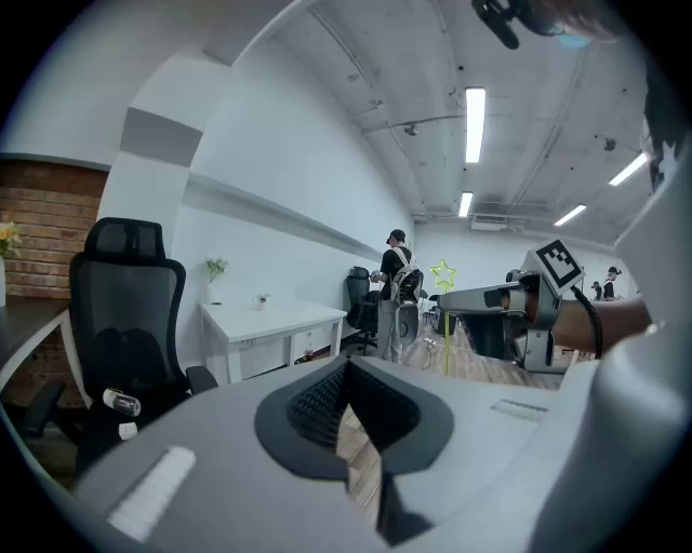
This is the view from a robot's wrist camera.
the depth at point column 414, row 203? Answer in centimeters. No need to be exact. Maybe 398 centimeters.
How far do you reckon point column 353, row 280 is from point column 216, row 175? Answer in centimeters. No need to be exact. It comes to 182 centimeters.
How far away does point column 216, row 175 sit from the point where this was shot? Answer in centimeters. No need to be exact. Roughly 68 centimeters from the viewpoint.
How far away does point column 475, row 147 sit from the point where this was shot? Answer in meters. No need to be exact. Close to 1.47 meters.
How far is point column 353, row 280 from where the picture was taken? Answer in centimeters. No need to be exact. Its depth is about 218 centimeters.
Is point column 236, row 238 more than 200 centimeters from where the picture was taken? no
